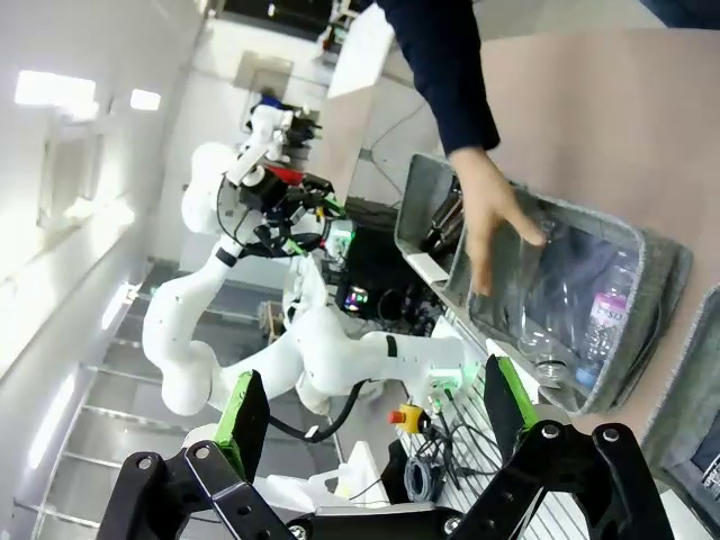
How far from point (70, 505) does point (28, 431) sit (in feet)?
1.913

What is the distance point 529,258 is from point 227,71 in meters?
5.256

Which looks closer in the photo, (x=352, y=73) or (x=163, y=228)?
(x=352, y=73)

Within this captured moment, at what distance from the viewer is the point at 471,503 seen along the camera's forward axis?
0.824 metres

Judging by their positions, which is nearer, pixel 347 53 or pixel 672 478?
pixel 672 478

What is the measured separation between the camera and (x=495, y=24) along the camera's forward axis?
89.45 inches

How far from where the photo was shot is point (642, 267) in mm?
329

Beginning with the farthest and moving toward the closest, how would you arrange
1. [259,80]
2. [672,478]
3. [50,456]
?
[259,80], [50,456], [672,478]

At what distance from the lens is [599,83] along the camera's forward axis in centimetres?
51.7

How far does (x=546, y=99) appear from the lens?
63.8 centimetres

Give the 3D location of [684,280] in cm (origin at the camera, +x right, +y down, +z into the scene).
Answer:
(36.8, 0.3, 36.1)

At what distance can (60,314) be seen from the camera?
2551 millimetres

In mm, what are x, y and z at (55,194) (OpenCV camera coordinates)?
(-2076, -576, 2215)

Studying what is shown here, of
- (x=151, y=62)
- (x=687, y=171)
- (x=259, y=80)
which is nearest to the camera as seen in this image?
(x=687, y=171)

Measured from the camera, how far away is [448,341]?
99.4 cm

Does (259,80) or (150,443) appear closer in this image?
(150,443)

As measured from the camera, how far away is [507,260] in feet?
2.053

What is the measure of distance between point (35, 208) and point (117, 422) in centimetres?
184.6

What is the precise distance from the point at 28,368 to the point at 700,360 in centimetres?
314.5

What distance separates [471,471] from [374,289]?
1795 mm

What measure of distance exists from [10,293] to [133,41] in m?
2.391

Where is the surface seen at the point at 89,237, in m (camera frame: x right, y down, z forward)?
(-2.307, -0.346, 2.965)

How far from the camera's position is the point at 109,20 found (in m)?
2.227
